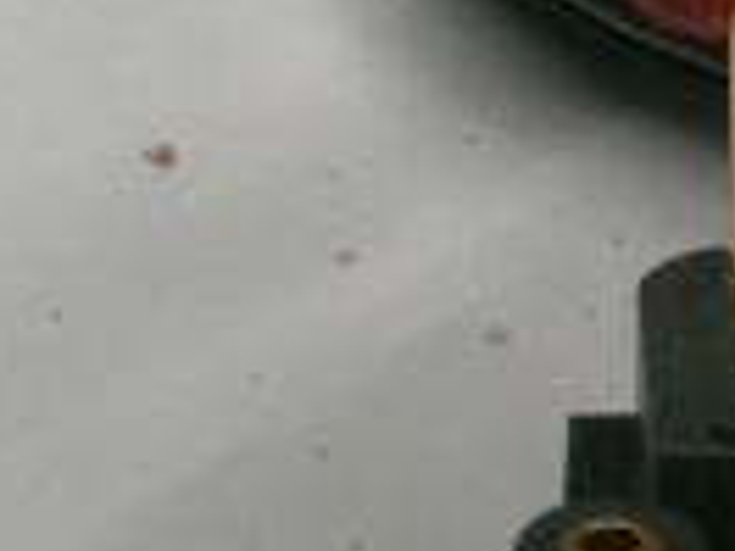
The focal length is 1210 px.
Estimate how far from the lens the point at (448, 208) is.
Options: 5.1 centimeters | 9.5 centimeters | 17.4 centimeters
17.4 centimeters
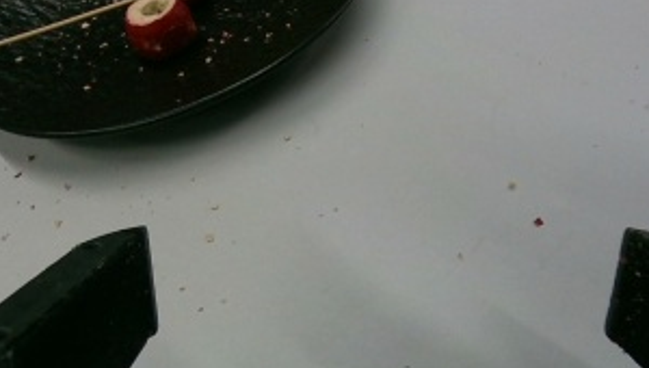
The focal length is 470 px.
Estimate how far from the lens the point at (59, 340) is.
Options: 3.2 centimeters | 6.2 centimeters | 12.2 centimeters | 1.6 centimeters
6.2 centimeters
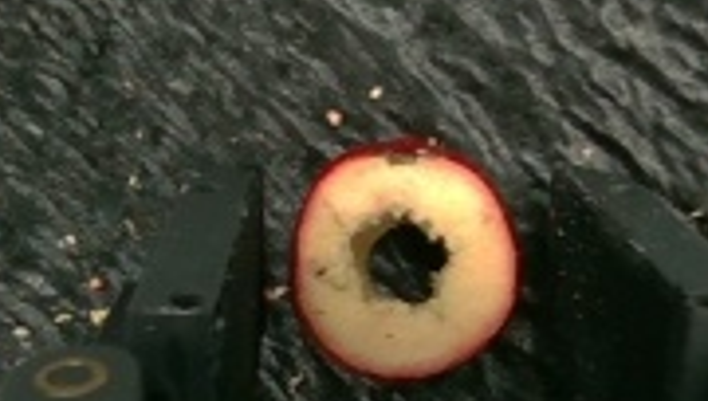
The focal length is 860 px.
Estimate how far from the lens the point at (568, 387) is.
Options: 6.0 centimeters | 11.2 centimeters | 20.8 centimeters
11.2 centimeters
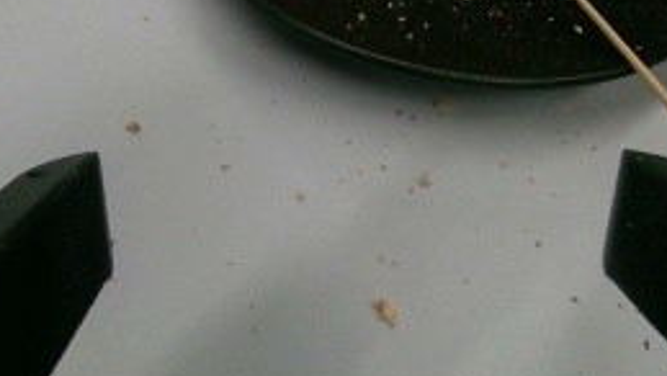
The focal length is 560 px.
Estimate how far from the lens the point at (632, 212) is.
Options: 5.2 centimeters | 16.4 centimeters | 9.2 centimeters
9.2 centimeters
